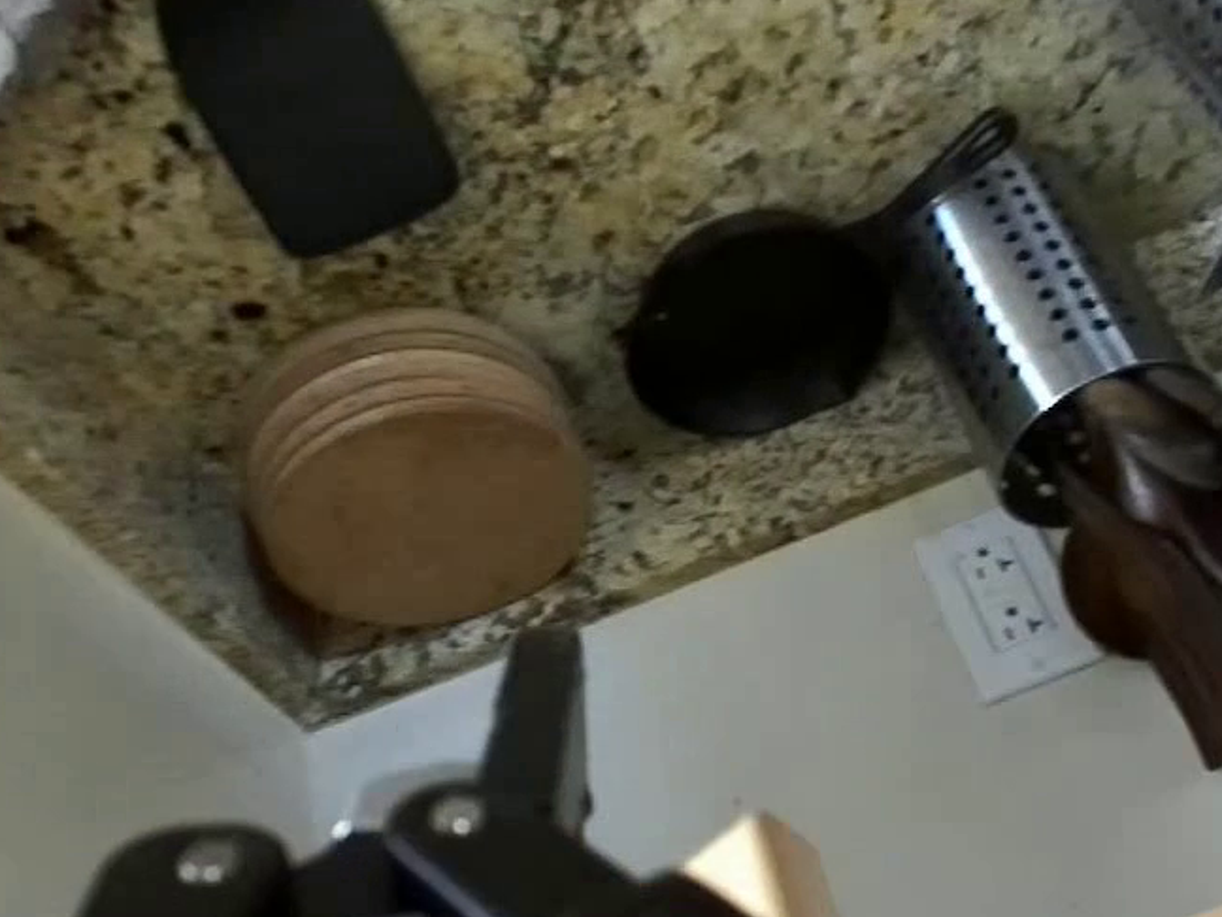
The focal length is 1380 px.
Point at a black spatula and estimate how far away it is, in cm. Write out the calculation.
Pixel: (293, 72)
Endpoints: (188, 103), (371, 5)
Apparent span = √((371 - 188)² + (103 - 5)²) = 208 px
True span ≈ 9.4 cm
Distance from the camera = focal length × true span / apparent span = 1380 × 9.4 / 208 = 62.4 cm
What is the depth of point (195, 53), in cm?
60.1
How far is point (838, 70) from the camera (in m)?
0.693
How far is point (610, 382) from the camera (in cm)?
82.0
